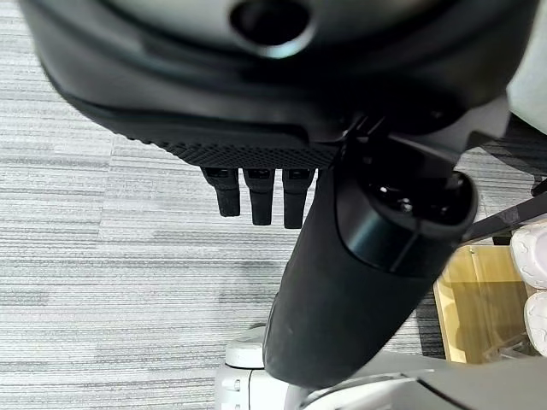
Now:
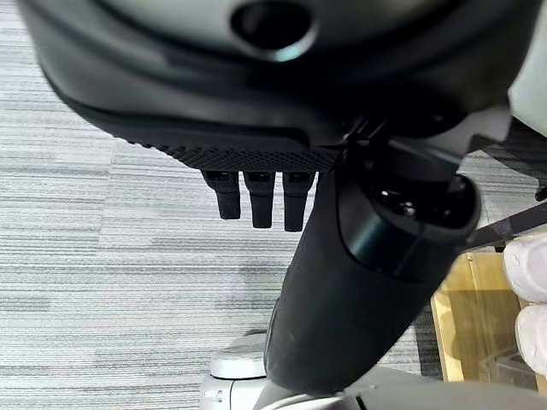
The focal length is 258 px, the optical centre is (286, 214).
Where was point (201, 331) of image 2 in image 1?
[204, 325]
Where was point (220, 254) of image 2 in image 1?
[223, 248]
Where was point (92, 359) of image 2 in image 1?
[93, 354]
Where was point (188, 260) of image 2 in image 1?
[191, 254]
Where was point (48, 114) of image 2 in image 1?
[45, 104]
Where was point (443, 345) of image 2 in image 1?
[447, 336]
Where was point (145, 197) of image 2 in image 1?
[146, 190]
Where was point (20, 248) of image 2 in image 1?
[17, 241]
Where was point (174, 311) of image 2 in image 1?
[177, 305]
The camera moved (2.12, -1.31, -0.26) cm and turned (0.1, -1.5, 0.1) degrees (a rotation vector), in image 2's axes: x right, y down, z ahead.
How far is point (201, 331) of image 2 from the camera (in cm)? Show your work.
Same point in image 1: (204, 325)
Lens distortion: small
Corrected for the turn = (204, 325) rotated by (-0.1, 1.5, -0.1) degrees = (212, 325)
Disparity in x = 212 - 201 = 11 px
Pixels from centre = 212 - 286 = -74 px
Depth = (focal length * move right - pixels from centre * move ahead) / disparity = (258 * 2.12 - (-74) * (-0.26)) / 11 = (546.96 - 19.24) / 11 = 527.72 / 11 = 48.0 cm
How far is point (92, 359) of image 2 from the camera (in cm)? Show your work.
Same point in image 1: (93, 354)
Lens distortion: small
Corrected for the turn = (93, 354) rotated by (-0.1, 1.5, -0.1) degrees = (103, 352)
Disparity in x = 103 - 92 = 11 px
Pixels from centre = 103 - 286 = -183 px
Depth = (focal length * move right - pixels from centre * move ahead) / disparity = (258 * 2.12 - (-183) * (-0.26)) / 11 = (546.96 - 47.58) / 11 = 499.38 / 11 = 45.4 cm
